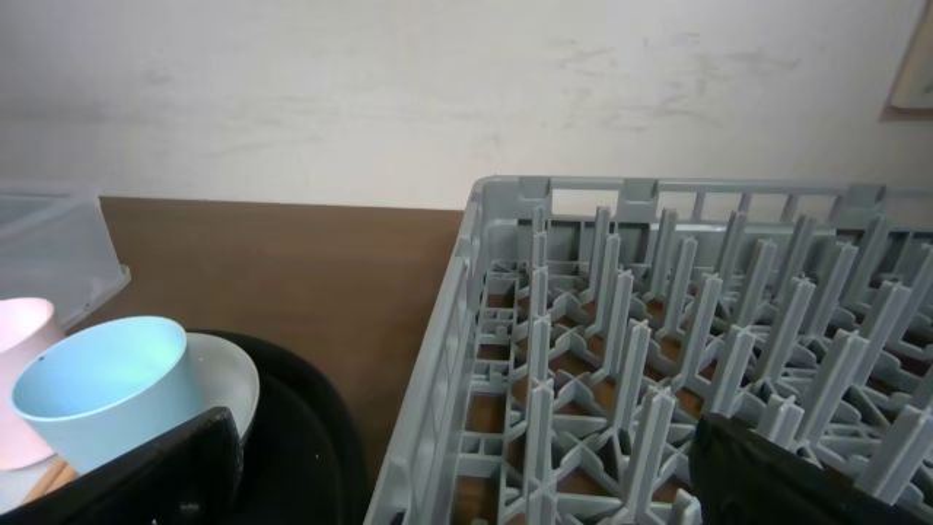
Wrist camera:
> If this image were spun half a turn, would the gripper appear right of the pink cup @ [31, 330]?
no
> Would a gripper entering from the left border of the photo reach the blue cup @ [108, 391] sooner than one entering from the right border?
yes
